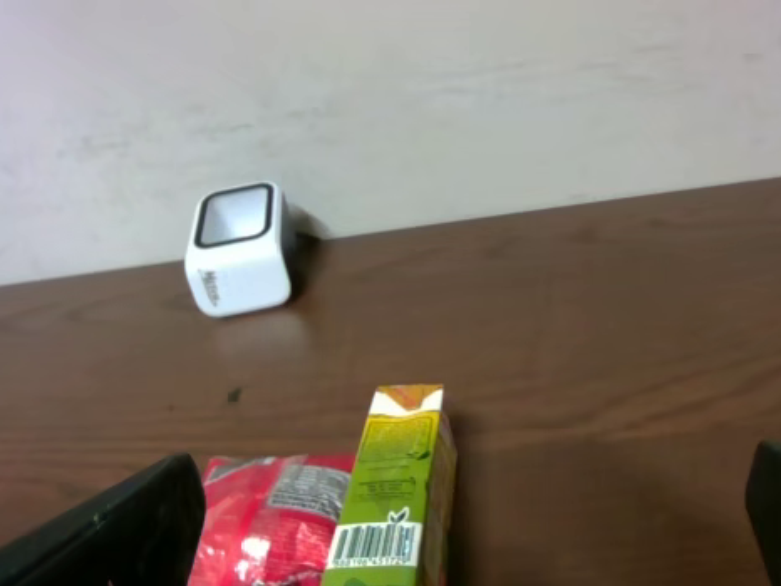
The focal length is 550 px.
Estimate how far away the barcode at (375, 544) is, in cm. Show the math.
Actual span ~ 3.4 cm
Endpoints: (334, 544), (418, 544)
Span in the image = 418 - 334 = 84 px
Distance = focal length * actual span / span in the image = 550 * 3.4 / 84 = 22.3 cm
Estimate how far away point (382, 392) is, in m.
0.30
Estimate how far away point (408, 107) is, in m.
0.56
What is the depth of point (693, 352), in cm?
36.9
